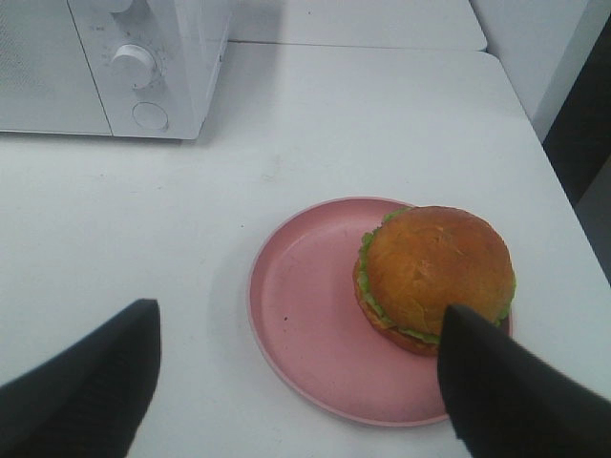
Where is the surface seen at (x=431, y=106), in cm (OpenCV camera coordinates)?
(15.7, -13.1, 59.5)

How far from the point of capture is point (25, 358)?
0.37 metres

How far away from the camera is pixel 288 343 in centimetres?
36.6

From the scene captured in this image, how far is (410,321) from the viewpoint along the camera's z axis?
0.32 m

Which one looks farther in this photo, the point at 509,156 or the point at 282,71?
the point at 282,71

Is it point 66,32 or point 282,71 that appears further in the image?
point 282,71

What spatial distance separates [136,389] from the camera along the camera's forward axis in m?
0.10

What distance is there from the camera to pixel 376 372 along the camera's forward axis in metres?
0.35

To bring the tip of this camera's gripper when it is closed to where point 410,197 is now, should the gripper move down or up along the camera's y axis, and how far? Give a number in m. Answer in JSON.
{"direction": "up", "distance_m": 0.046}

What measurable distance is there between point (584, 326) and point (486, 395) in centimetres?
35.4

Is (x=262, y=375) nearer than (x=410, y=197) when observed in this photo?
Yes

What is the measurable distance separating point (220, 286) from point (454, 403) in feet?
1.04

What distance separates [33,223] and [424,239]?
36.2 centimetres

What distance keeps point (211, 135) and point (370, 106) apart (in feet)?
0.65

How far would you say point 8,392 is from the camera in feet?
0.24

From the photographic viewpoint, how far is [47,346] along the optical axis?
373 millimetres

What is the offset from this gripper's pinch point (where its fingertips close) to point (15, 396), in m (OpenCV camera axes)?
(-0.042, -0.004, -0.051)

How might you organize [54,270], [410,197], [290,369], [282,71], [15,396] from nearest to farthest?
[15,396] → [290,369] → [54,270] → [410,197] → [282,71]

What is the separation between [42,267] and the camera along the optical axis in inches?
16.60

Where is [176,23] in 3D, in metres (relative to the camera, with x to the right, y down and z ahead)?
(-0.115, -0.167, 0.426)

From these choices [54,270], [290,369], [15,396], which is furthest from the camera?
[54,270]

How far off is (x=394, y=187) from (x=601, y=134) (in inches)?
12.69

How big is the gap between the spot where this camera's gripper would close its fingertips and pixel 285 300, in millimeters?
274

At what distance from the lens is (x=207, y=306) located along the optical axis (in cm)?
39.6

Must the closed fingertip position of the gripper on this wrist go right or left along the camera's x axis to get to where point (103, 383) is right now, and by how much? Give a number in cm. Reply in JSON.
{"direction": "left", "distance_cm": 3.3}

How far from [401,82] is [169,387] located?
467mm

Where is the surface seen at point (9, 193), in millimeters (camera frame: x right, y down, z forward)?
(-296, -18, 481)
